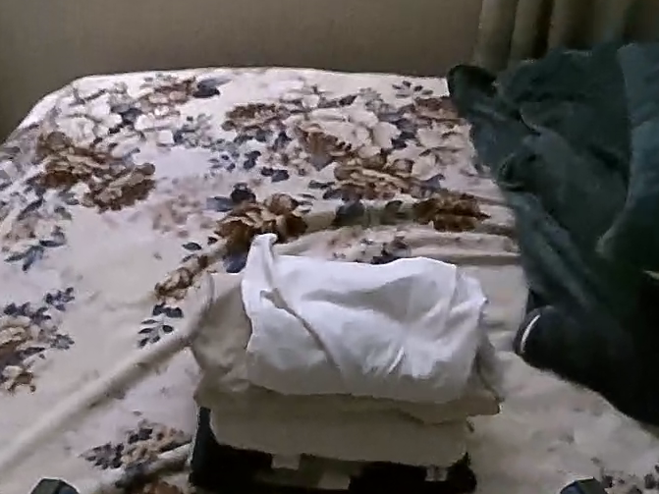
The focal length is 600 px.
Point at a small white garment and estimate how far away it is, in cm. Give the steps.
Position in the image: (400, 328)
Endpoints: (245, 309), (480, 344)
Size in pixels = √((480 − 245)² + (344 − 309)²) = 238 px
Real size ≈ 21.9 cm
Depth = focal length × real size / size in pixels = 600 × 21.9 / 238 = 55.2 cm
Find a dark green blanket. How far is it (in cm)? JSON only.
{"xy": [645, 159], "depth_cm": 77.6}
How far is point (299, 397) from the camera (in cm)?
56.2
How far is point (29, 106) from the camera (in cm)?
190.5
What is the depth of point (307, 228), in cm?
100.8
